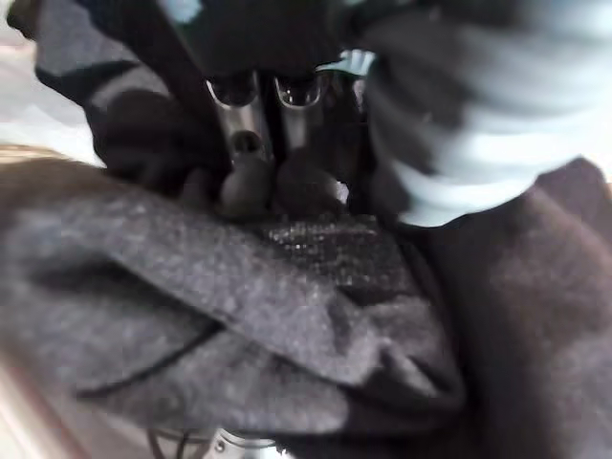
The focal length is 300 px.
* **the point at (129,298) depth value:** 6.6 cm
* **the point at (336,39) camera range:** 6.5 cm
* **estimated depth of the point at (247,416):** 6.3 cm
